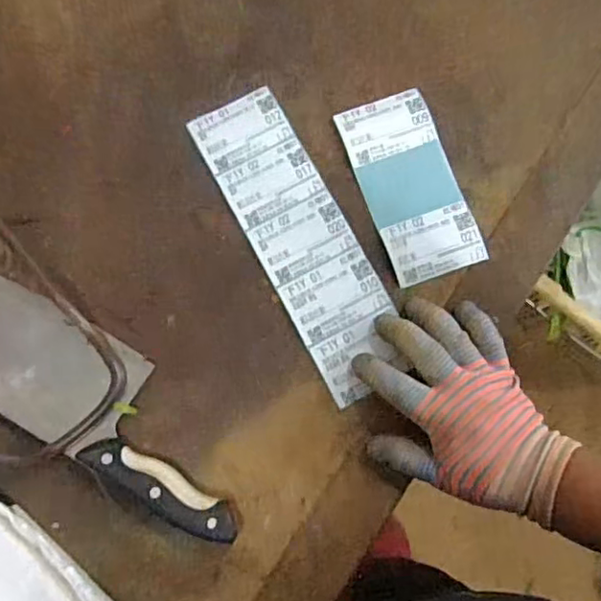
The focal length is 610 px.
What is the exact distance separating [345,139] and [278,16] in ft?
0.411

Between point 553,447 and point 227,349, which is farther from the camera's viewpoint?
point 227,349

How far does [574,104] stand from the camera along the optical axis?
478 mm

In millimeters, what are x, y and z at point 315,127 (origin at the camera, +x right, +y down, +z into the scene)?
(13, -137, 482)

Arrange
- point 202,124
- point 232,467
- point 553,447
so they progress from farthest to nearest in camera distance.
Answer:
point 202,124
point 232,467
point 553,447

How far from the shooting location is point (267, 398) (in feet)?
1.486

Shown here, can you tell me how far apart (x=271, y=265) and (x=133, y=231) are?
0.113m

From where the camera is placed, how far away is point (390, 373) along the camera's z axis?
41.8 centimetres

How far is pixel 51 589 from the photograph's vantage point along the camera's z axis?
337mm

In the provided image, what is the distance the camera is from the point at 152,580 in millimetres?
434

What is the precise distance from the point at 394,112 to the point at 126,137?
0.713 ft

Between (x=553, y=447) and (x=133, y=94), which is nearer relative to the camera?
(x=553, y=447)

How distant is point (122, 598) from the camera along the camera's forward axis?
437mm

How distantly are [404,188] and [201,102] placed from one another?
0.178 metres

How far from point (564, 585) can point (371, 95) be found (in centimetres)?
97.6

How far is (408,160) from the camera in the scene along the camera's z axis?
18.59 inches

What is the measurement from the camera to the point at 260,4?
0.512 m

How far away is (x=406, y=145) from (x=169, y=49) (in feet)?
0.698

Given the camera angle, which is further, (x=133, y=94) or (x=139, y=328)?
(x=133, y=94)

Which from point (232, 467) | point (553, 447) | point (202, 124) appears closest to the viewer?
point (553, 447)

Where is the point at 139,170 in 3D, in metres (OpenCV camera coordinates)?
(-0.127, -0.104, 0.498)

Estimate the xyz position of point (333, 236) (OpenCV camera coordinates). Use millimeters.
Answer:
(26, -49, 465)

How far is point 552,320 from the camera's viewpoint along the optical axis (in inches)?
38.28
